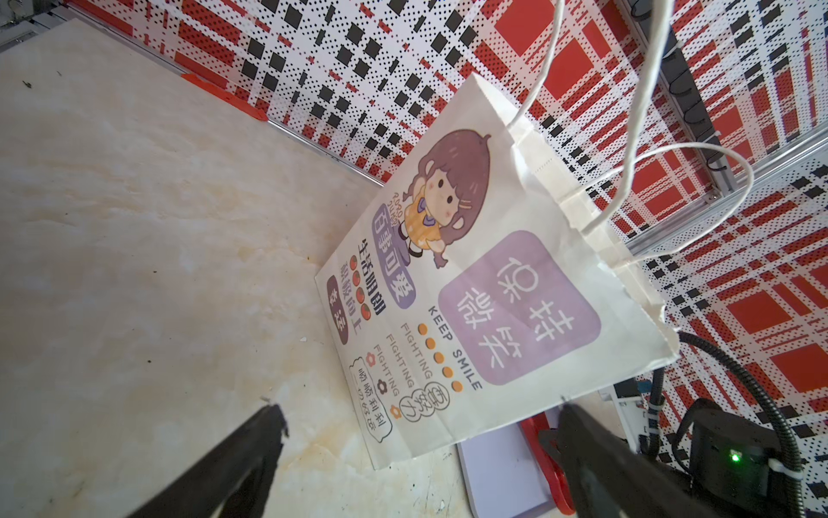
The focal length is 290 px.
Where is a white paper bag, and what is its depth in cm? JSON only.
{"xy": [487, 319], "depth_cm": 19.9}
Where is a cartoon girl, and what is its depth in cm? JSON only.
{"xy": [450, 184], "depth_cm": 20.6}
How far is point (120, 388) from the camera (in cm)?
20.9
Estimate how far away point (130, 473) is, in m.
0.19
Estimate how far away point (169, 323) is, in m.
0.25
